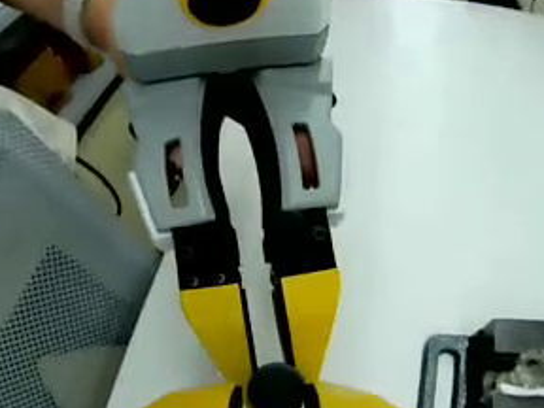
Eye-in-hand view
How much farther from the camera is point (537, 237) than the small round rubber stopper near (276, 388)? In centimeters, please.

I'd say 13.5 centimeters.

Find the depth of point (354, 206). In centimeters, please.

29.0 centimeters or so.

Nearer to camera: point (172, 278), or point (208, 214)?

Point (208, 214), it seems.

